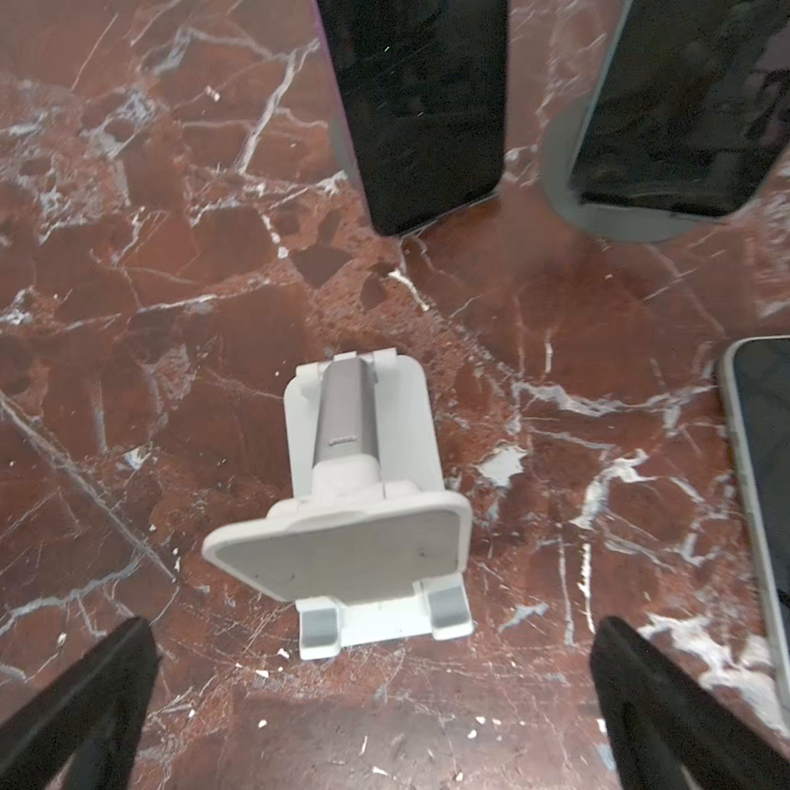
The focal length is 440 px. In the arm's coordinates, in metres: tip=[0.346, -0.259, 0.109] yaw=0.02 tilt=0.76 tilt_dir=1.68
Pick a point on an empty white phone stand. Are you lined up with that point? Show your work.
Empty white phone stand: at (344, 505)
Spot straight below the gripper: (385, 602)
Offset right in the image ≈ -0.005 m
Offset up in the image ≈ 0.028 m
Image right, in the arm's axes = (cos(yaw), sin(yaw)) = (cos(0.02), sin(0.02)) = (1.000, 0.020)
Image up, in the arm's axes = (-sin(yaw), cos(yaw)) = (-0.020, 1.000)
Move = offset right × image right + offset up × image up = -0.005 × (1.000, 0.020) + 0.028 × (-0.020, 1.000) = (-0.006, 0.028) m
New position = tip + move = (0.346, -0.259) + (-0.006, 0.028) = (0.340, -0.231) m
Distance to move = √((-0.006)² + 0.028²) = 0.029 m
Lined up (within 0.02 m)? 0.029 ≥ 0.02, so no
